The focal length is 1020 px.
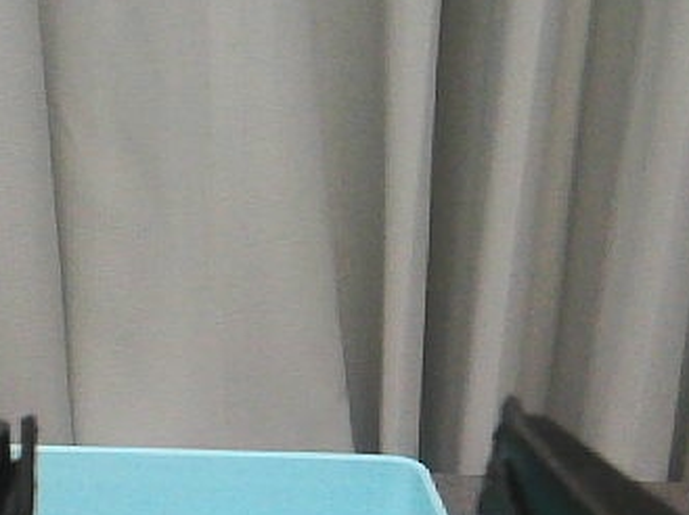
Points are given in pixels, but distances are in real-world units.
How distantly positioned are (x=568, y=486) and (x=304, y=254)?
22.40 inches

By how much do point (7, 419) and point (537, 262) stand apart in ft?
1.213

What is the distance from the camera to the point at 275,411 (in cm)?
68.9

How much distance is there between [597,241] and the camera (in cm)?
71.3

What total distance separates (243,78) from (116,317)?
18.2 centimetres

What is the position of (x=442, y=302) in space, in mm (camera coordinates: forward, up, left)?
(709, -31, -67)

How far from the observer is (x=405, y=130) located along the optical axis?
0.652 m

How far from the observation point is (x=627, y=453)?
2.397ft

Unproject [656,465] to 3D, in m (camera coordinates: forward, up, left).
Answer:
(0.742, -0.144, -0.215)

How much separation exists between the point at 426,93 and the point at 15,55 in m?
0.252

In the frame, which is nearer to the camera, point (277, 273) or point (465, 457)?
point (277, 273)

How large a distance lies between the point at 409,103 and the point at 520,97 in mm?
71

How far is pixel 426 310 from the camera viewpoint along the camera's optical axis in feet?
2.311

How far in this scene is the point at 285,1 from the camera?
612 mm

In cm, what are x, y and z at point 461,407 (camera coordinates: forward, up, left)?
(72.3, -10.4, -8.0)

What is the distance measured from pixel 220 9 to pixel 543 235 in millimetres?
264

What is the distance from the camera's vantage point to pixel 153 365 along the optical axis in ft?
2.248

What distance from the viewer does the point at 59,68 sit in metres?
0.628

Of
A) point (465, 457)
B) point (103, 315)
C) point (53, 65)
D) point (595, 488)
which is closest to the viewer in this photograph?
point (595, 488)

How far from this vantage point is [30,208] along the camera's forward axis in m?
0.625

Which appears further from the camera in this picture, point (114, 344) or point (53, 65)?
point (114, 344)

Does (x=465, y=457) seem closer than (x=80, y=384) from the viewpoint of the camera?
No

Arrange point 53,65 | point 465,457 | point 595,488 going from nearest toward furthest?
point 595,488 → point 53,65 → point 465,457
